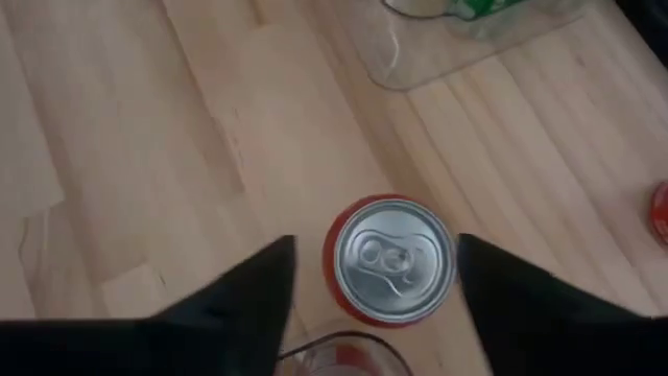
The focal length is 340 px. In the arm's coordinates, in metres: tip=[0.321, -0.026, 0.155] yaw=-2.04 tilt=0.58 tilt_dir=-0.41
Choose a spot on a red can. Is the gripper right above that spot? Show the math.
Red can: at (391, 259)
Spot straight below the gripper: (365, 251)
Error right in the image ≈ 0.012 m
Error up in the image ≈ -0.003 m
Image right, in the arm's axes = (cos(yaw), sin(yaw)) = (cos(-2.04), sin(-2.04)) = (-0.452, -0.892)
Image up, in the arm's axes = (-sin(yaw), cos(yaw)) = (0.892, -0.452)
Move = error right × image right + error up × image up = 0.012 × (-0.452, -0.892) + (-0.003) × (0.892, -0.452) = (-0.008, -0.009) m
Goal = tip + move = (0.321, -0.026) + (-0.008, -0.009) = (0.313, -0.035) m
Length of the move = √((-0.008)² + (-0.009)²) = 0.012 m
Lined up (within 0.02 m)? 0.012 < 0.02, so yes
